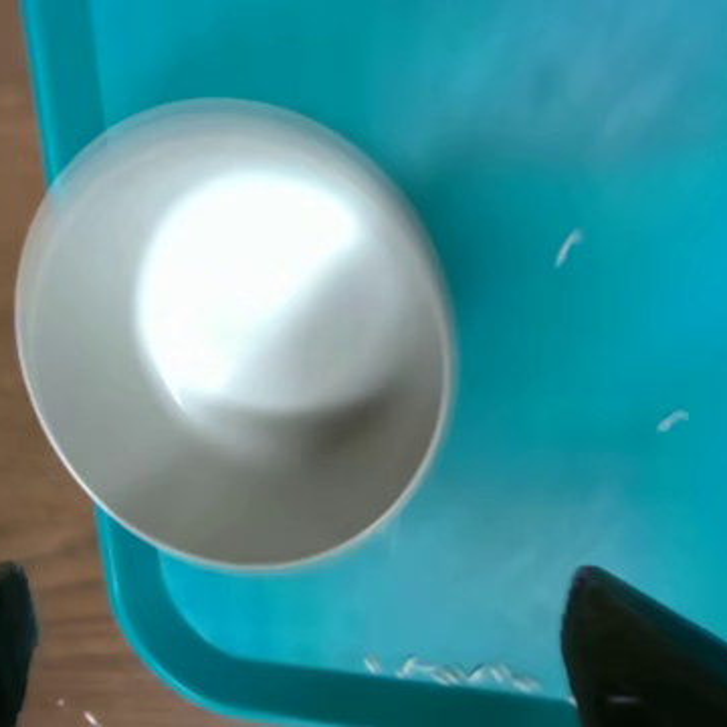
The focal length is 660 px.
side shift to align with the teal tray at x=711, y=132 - Right by 4.2 inches.
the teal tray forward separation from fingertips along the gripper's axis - 4.2 inches.
